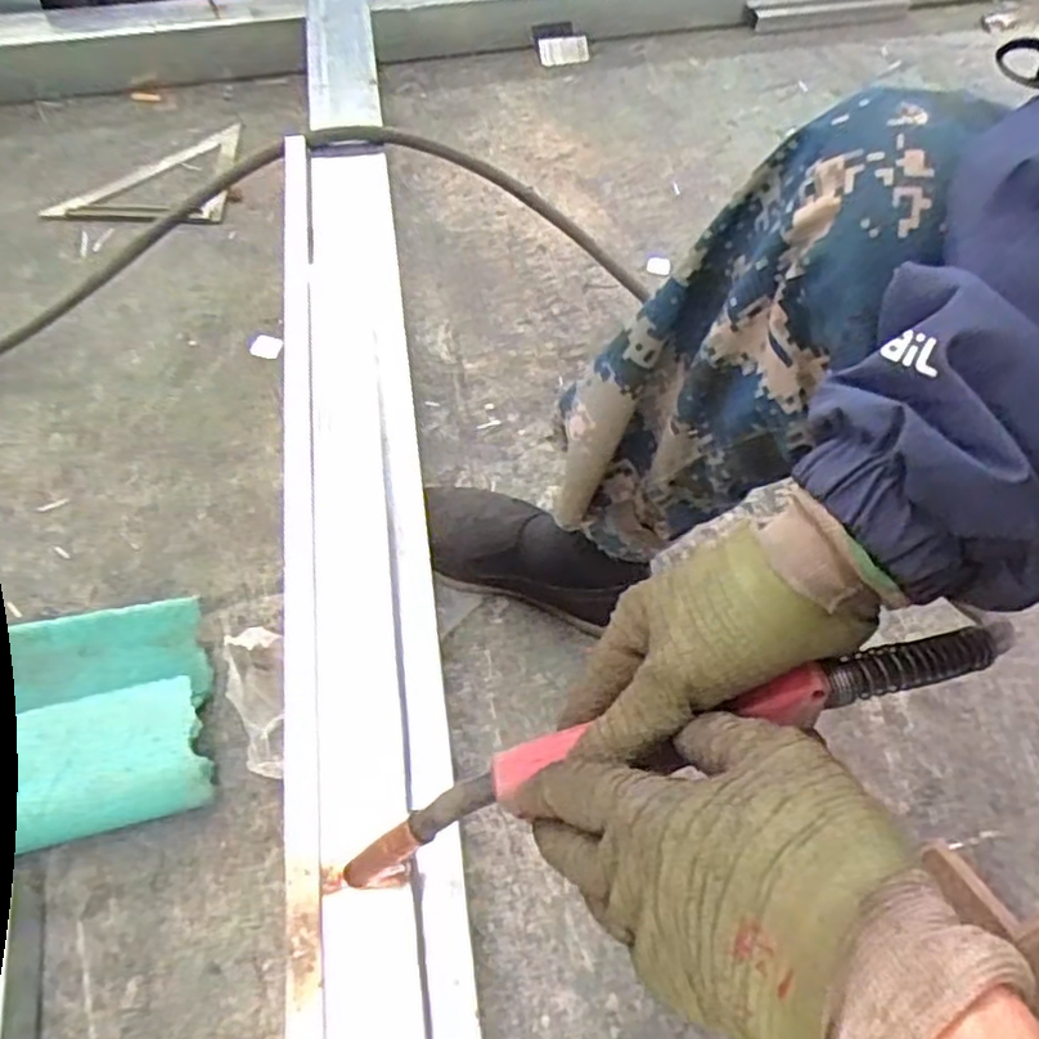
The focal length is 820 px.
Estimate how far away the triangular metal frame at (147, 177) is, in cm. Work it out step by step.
Opposite edges: (40, 217), (242, 127)
Actual span ≈ 27.5 cm
Apparent span = √((242 − 40)² + (217 − 127)²) = 221 px
Distance from the camera = focal length × actual span ÷ apparent span = 820 × 27.5 ÷ 221 = 102.0 cm
